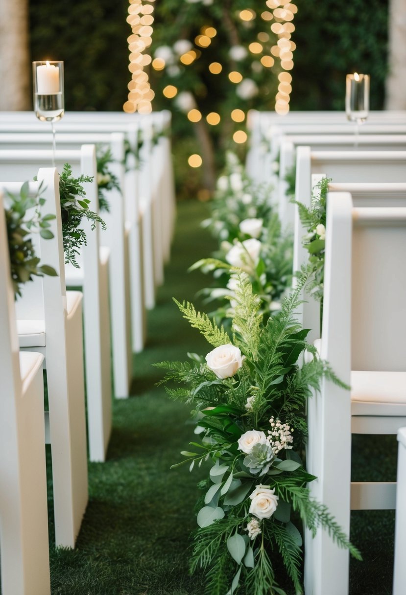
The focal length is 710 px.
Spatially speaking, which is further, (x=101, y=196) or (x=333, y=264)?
(x=101, y=196)

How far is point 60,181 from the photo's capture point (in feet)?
5.69

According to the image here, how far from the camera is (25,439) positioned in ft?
4.73

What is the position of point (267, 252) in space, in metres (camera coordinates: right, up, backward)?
(0.23, 0.16, -2.53)

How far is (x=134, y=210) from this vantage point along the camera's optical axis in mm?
3512

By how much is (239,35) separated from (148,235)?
408cm

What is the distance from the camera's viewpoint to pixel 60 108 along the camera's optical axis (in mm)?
2064

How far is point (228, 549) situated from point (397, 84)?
6.11 m

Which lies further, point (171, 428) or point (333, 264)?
point (171, 428)

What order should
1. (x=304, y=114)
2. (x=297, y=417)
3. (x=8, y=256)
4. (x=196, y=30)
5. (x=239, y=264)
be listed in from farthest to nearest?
(x=196, y=30) → (x=304, y=114) → (x=239, y=264) → (x=297, y=417) → (x=8, y=256)

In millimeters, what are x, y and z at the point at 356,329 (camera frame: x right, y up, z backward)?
(308, -64, -1436)

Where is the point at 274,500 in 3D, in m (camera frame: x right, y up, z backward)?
(0.15, -0.43, -1.53)

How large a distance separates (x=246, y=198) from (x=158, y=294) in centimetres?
110

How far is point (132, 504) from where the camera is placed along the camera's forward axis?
2158 mm

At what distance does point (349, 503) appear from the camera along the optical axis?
4.72 feet

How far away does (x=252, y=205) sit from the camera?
3.38m

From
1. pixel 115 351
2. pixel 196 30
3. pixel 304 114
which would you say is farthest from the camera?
pixel 196 30

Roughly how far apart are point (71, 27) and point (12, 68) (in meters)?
2.68

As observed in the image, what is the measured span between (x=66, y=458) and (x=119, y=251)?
123cm

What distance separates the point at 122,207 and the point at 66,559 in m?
1.47

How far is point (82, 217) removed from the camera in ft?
7.75

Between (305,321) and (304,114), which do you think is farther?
(304,114)

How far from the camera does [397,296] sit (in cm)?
142
